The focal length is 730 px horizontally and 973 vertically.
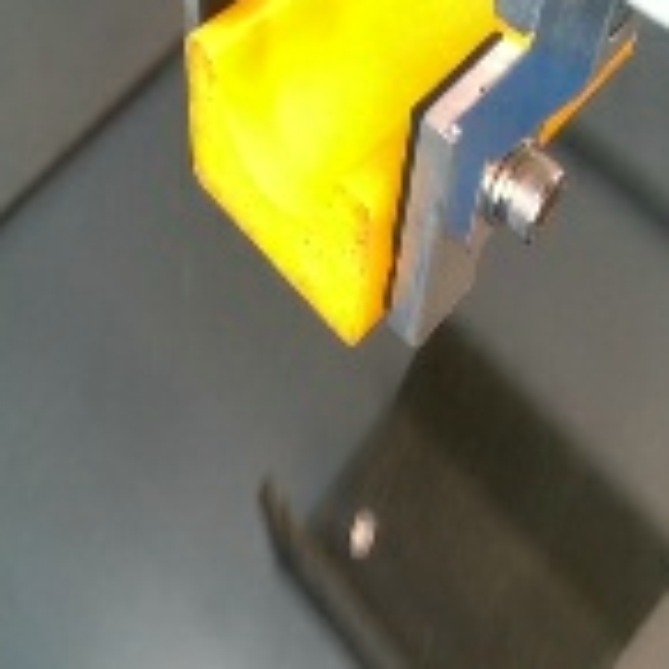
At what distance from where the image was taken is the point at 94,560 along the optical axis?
12.39 inches

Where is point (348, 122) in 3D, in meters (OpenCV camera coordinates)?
(0.003, -0.032, 0.146)

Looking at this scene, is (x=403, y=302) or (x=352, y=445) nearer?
(x=403, y=302)

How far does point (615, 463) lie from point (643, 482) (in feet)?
0.041

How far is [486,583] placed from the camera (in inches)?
11.87

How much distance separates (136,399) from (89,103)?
13.6cm

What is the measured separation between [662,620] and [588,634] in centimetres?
3.3

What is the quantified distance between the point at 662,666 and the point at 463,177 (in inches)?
9.61

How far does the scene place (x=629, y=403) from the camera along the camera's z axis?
33.6 cm

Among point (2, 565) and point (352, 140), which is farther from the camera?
point (2, 565)

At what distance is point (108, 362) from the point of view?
1.148 feet

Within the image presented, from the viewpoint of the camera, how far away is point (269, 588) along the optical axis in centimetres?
30.9

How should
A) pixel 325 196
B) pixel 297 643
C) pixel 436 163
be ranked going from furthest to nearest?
pixel 297 643 → pixel 325 196 → pixel 436 163

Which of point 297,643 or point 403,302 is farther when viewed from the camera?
point 297,643

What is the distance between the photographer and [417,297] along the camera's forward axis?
12.3 centimetres

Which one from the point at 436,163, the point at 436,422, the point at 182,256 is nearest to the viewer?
the point at 436,163

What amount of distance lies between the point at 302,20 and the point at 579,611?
225mm

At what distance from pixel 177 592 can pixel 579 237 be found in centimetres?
23.2

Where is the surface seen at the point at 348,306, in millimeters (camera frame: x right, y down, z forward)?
(2, -4, 131)

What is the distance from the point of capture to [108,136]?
0.401 m

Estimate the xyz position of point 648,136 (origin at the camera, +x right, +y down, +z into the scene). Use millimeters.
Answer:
(152, -72, 363)

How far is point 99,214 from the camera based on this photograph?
15.02 inches

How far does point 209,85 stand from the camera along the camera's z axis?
0.456 ft
